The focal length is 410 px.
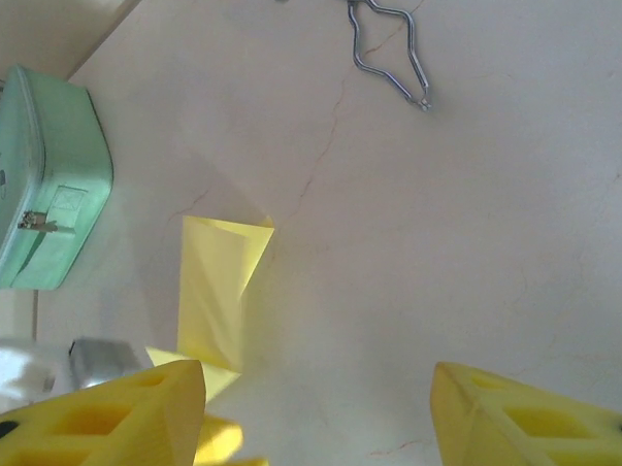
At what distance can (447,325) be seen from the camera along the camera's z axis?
0.220 meters

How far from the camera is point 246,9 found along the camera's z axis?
363mm

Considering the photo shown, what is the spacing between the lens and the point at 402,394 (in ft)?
0.762

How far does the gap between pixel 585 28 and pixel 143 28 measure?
1.564 ft

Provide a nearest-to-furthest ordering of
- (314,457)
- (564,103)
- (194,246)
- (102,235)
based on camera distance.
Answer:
(564,103), (314,457), (194,246), (102,235)

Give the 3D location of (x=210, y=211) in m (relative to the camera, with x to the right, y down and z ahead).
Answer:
(-0.091, -0.019, 0.368)

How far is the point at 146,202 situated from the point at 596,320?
1.364 feet

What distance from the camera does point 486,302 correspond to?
8.17 inches

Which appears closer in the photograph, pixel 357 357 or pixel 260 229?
pixel 357 357

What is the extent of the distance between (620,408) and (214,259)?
0.919 ft

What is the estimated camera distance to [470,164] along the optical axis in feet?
0.720

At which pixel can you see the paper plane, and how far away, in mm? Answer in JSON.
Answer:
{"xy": [217, 288], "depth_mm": 340}

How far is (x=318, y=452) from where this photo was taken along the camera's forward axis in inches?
10.52

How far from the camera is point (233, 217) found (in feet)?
1.136

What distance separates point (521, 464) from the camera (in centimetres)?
5.5

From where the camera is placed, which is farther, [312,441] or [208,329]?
[208,329]

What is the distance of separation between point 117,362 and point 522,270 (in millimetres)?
194

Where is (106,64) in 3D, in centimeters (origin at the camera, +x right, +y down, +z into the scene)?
(-28.2, -23.3, 55.7)
